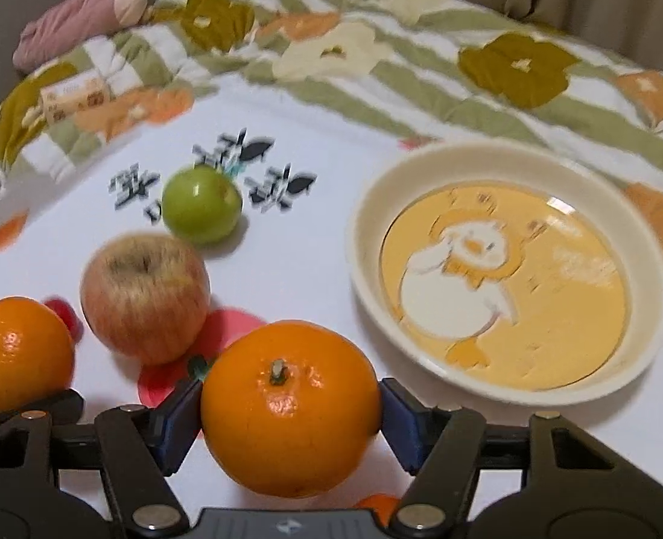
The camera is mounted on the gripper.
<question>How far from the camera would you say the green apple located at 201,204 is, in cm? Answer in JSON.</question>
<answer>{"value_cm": 27.1}</answer>
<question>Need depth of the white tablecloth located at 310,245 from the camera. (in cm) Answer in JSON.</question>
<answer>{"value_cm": 29.3}</answer>
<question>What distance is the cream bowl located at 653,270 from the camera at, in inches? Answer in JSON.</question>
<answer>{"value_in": 8.7}</answer>
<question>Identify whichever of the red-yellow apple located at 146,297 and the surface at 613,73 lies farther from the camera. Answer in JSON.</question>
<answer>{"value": "surface at 613,73"}</answer>
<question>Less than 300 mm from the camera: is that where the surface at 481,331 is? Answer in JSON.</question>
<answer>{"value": true}</answer>
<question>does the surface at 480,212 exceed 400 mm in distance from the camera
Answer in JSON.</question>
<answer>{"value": false}</answer>
